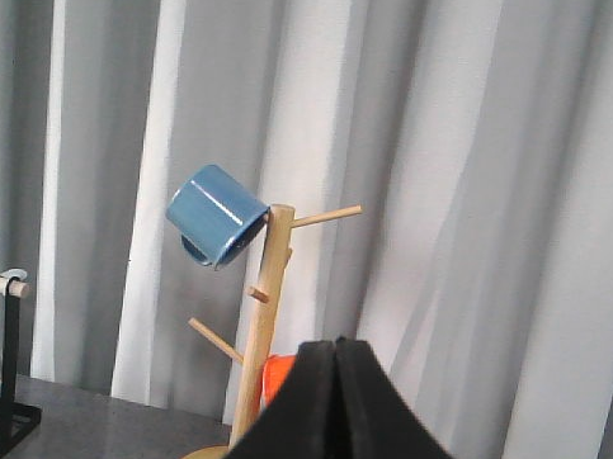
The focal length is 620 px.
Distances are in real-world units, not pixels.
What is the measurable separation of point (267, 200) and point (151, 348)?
220 mm

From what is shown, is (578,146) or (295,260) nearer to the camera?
(578,146)

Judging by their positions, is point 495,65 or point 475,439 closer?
point 495,65

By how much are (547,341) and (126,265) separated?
0.475m

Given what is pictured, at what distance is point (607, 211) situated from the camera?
0.583 meters

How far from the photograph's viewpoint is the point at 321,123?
62.8cm

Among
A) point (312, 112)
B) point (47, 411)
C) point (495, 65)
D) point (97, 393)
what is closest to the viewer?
point (495, 65)

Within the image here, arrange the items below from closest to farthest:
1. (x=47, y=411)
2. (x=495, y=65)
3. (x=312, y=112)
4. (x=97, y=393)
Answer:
1. (x=495, y=65)
2. (x=312, y=112)
3. (x=47, y=411)
4. (x=97, y=393)

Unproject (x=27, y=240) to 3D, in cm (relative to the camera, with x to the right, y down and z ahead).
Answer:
(-32.5, 1.3, 74.9)

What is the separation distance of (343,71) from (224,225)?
19.8cm

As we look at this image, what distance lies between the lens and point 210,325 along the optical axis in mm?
740

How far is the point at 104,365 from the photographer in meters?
0.769

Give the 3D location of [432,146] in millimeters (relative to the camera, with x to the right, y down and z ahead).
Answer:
(123, -82, 609)

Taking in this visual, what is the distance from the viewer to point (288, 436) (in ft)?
0.260

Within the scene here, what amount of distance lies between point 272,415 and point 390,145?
1.916 ft

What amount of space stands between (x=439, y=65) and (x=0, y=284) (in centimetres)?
45.0

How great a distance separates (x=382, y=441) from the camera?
0.077 meters

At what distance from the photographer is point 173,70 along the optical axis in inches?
25.25

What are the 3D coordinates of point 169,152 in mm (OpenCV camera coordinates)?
(-143, -80, 661)

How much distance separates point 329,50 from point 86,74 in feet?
0.853

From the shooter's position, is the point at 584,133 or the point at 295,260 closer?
the point at 584,133

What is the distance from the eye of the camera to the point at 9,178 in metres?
0.727

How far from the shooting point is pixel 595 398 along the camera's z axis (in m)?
0.624
